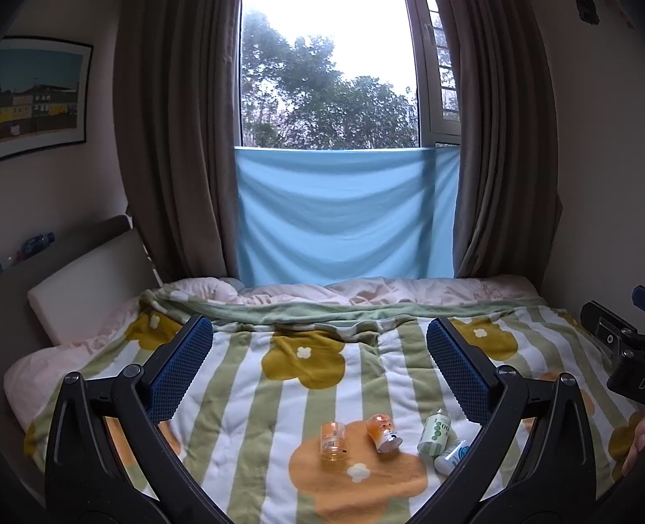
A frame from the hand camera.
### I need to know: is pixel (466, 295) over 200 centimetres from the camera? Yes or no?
No.

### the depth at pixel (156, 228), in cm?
100.3 centimetres.

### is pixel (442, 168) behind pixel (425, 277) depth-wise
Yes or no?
No.

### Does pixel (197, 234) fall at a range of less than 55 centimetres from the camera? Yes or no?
No.

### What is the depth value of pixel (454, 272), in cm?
113.9 centimetres.

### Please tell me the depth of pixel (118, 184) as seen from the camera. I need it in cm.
99.0 centimetres.

